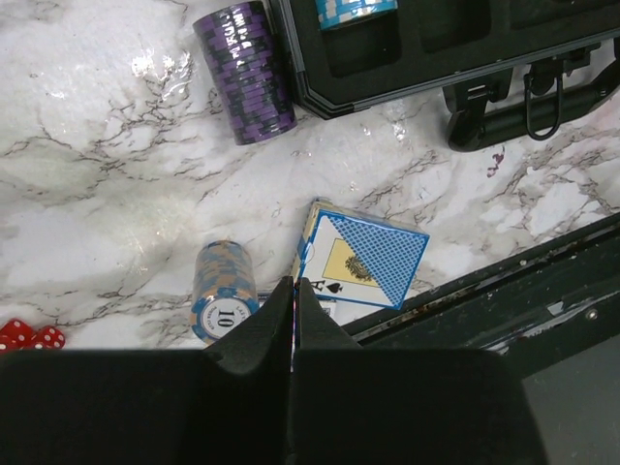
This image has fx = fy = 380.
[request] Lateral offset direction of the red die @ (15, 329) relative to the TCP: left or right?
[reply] left
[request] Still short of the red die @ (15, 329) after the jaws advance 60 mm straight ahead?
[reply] nope
